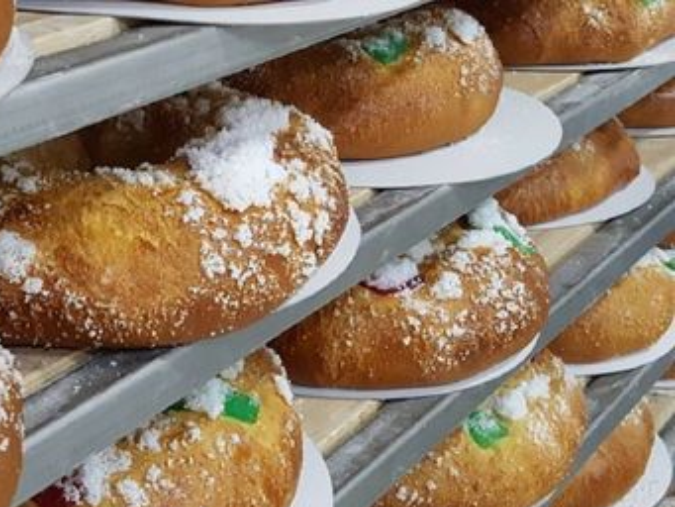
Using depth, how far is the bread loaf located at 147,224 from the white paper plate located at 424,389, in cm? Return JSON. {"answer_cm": 45}
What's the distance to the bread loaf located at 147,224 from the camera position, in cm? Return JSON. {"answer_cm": 141}
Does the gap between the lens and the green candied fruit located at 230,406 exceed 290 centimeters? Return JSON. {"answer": false}
